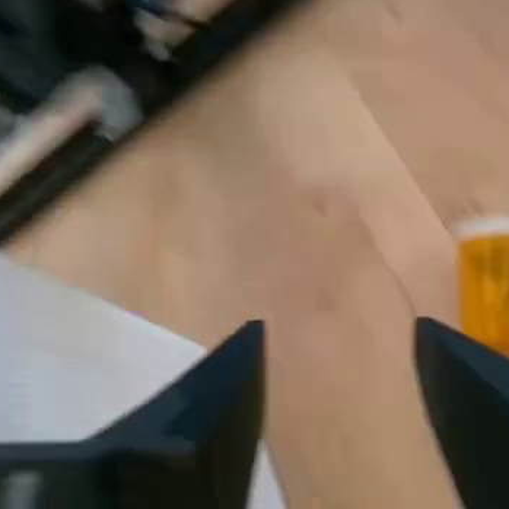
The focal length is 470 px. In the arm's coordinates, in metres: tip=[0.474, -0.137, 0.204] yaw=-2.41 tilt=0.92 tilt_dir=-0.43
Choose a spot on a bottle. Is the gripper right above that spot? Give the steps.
Bottle: at (499, 283)
Going straight down, the gripper lands at: (480, 430)
Offset right in the image ≈ 0.030 m
Offset up in the image ≈ 0.071 m
Image right, in the arm's axes = (cos(yaw), sin(yaw)) = (cos(-2.41), sin(-2.41)) = (-0.744, -0.668)
Image up, in the arm's axes = (-sin(yaw), cos(yaw)) = (0.668, -0.744)
Move = offset right · image right + offset up · image up = 0.030 · (-0.744, -0.668) + 0.071 · (0.668, -0.744) = (0.025, -0.073) m
New position = tip + move = (0.474, -0.137) + (0.025, -0.073) = (0.499, -0.210) m
Distance to move = √(0.025² + (-0.073)²) = 0.077 m
Lined up (within 0.02 m)? 0.077 ≥ 0.02, so no
